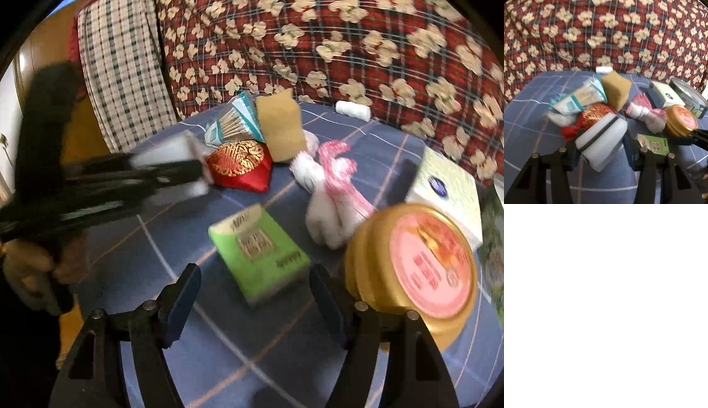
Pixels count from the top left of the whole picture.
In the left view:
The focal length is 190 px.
Comparing the pink lid seen at <413, 257> and the cotton swab packet seen at <235, 124>, the smaller distance from the camera belongs to the pink lid.
Comparing the tan sponge seen at <280, 124> and the white block seen at <167, 154>, the smaller distance from the camera belongs to the white block.
Comparing the green tissue pack seen at <258, 248> and the blue checked tablecloth seen at <371, 141>, the smaller distance from the camera belongs to the green tissue pack.
